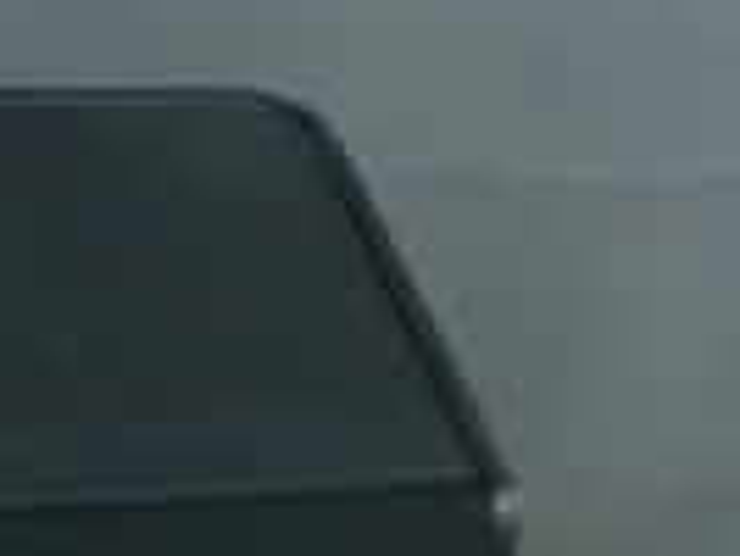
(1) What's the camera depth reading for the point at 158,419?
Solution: 10.4 inches.
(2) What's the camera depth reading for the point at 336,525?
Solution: 9.8 inches.
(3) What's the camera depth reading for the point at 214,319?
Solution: 11.3 inches.
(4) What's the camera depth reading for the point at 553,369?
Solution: 24.4 inches.
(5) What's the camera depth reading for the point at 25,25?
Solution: 19.2 inches.
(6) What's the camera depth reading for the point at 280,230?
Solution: 12.4 inches.
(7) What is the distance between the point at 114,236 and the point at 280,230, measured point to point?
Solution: 1.2 inches.
